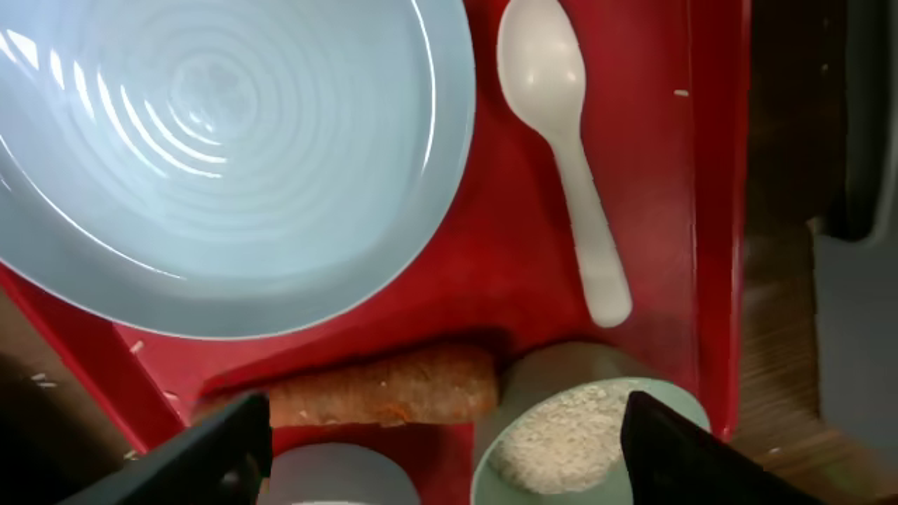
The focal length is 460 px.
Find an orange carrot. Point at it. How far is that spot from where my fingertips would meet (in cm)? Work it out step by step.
Where the fingertips would meet: pixel (446, 415), depth ≈ 9.5 cm
Orange carrot: pixel (386, 390), depth ≈ 20.2 cm
Ahead = object depth - fingertip depth = 20.2 - 9.5 = 10.7 cm
Right of the fingertips ≈ -2.8 cm
Down from the fingertips ≈ 2.7 cm
Straight-line distance = √(ahead² + right² + down²) = √(10.7² + (-2.8)² + 2.7²) = 11.4 cm
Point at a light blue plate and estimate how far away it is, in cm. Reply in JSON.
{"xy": [223, 155], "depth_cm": 17.5}
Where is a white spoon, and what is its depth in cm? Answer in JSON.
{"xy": [570, 160], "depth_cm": 19.0}
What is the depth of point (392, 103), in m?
0.17
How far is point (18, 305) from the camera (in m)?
0.18
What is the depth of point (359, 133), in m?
0.18
